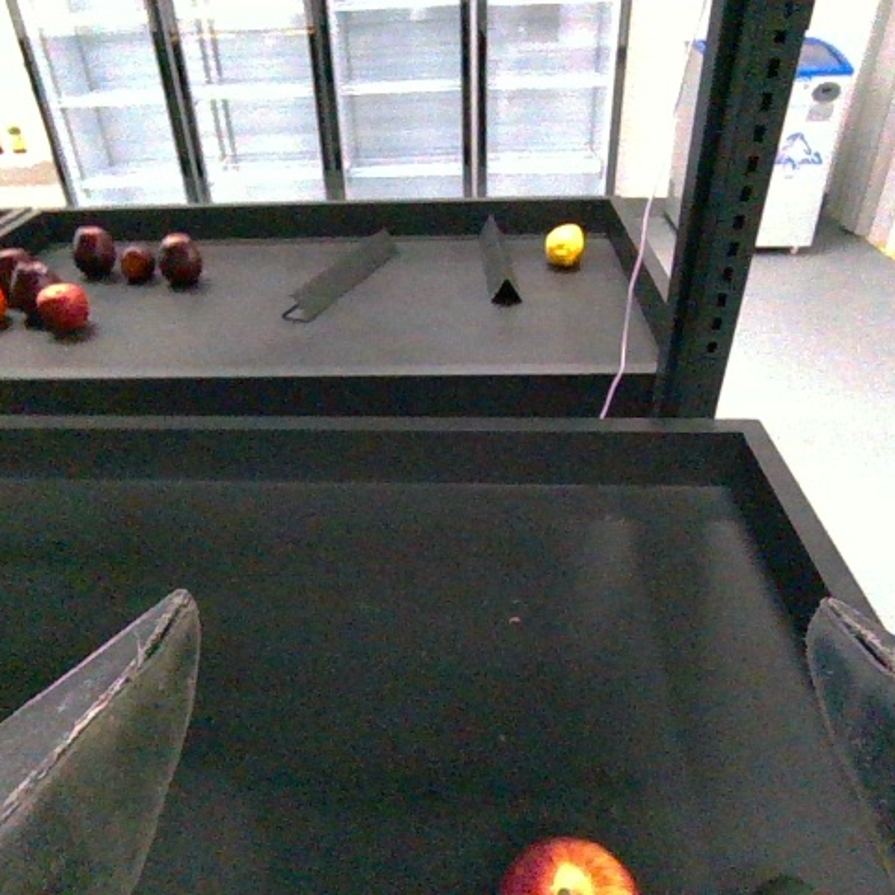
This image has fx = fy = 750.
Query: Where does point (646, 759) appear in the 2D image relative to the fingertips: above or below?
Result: Below.
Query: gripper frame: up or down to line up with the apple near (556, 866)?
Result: Down.
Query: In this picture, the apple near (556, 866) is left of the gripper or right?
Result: Right.
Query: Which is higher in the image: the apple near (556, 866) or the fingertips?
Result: The fingertips.
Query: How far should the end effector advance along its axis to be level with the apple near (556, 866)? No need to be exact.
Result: 16 cm.
